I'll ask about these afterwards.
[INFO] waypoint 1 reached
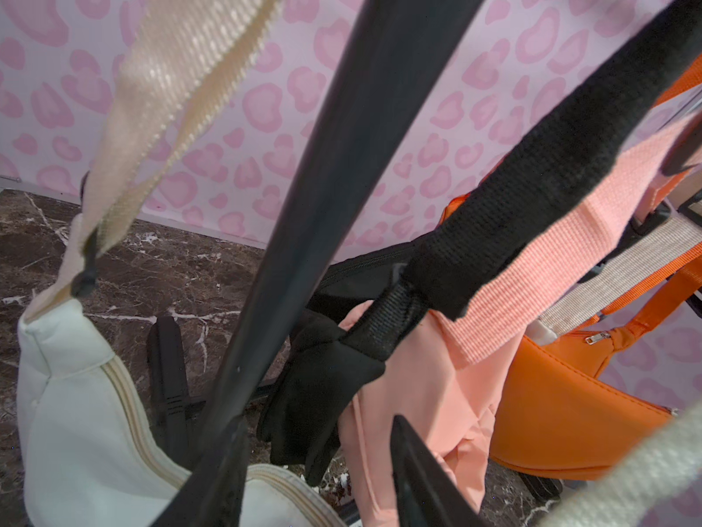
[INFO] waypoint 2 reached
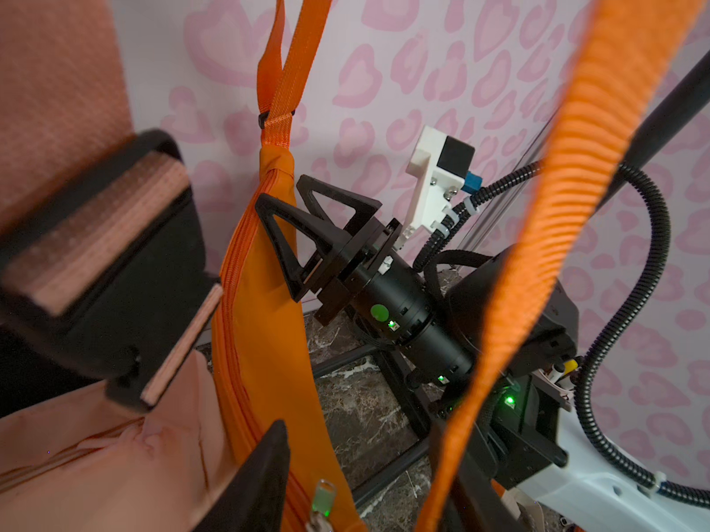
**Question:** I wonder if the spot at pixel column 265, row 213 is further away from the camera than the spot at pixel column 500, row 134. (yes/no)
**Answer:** no

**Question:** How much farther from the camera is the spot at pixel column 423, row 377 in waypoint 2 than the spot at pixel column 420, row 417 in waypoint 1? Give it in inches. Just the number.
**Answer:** 4.2

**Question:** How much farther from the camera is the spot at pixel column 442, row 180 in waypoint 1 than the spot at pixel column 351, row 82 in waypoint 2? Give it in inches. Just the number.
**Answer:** 13.2

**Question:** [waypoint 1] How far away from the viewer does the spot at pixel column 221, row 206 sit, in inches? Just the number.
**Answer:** 22.4

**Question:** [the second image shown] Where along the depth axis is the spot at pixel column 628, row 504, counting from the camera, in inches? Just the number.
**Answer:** 7.2

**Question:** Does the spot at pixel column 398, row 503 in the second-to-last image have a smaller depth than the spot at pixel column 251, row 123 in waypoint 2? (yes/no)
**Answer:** yes

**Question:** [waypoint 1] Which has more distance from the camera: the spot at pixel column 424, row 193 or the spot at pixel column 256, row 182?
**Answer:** spot at pixel column 424, row 193

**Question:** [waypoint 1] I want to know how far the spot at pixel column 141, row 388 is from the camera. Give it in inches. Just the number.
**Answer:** 13.0

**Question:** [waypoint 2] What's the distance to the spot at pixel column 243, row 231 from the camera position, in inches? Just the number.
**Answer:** 9.4

